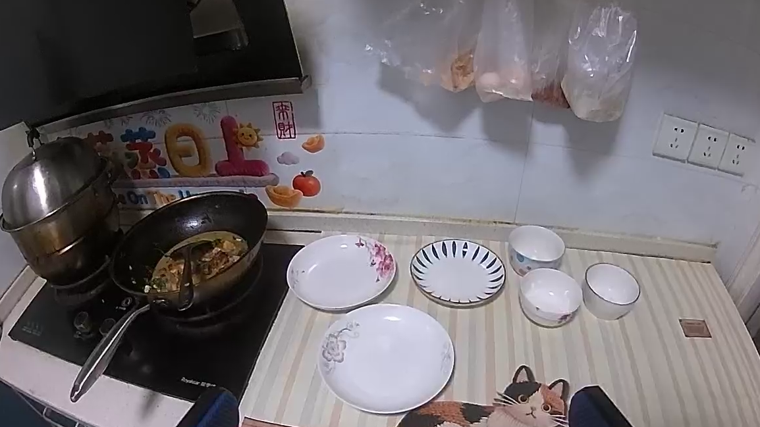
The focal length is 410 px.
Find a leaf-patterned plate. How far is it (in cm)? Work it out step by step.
Position in the image: (455, 272)
Endpoints: (411, 272), (504, 272)
Span in the image = 504 - 411 = 93 px
Physical span ≈ 19.2 cm
Depth = focal length * physical span / span in the image = 410 * 19.2 / 93 = 84.6 cm
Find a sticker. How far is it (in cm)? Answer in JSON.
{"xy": [696, 328], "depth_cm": 72.3}
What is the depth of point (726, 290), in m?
0.805
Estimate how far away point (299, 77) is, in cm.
62.2
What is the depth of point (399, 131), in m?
0.777
